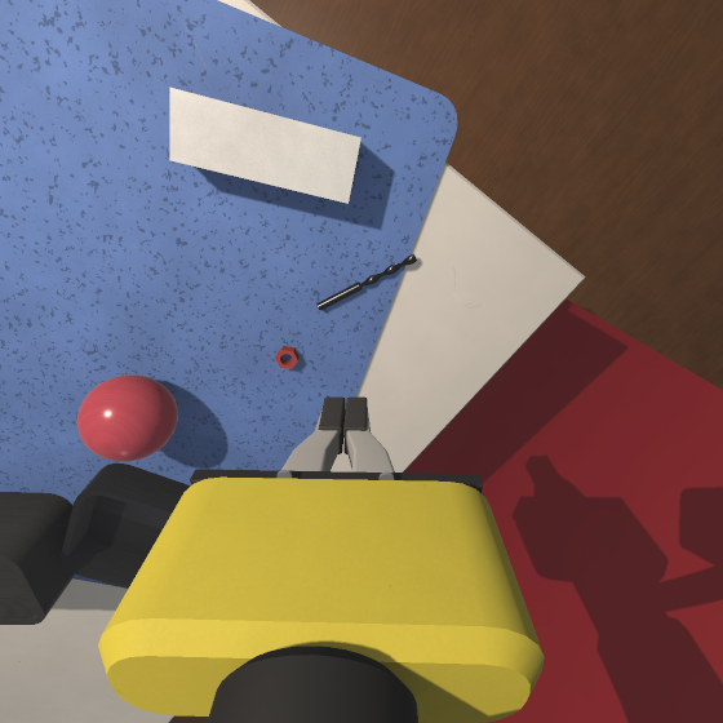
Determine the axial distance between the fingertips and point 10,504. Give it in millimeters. 97 mm from the fingertips.
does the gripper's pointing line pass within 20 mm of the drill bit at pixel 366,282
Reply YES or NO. NO
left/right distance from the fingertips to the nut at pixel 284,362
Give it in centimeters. Something like 5.8 cm left.
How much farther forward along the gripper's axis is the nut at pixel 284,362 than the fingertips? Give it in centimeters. About 11.8 cm, forward only.
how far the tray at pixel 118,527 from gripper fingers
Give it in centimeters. Looks like 35.3 cm.
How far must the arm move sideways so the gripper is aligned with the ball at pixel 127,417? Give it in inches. I'd say 6.3 in left.
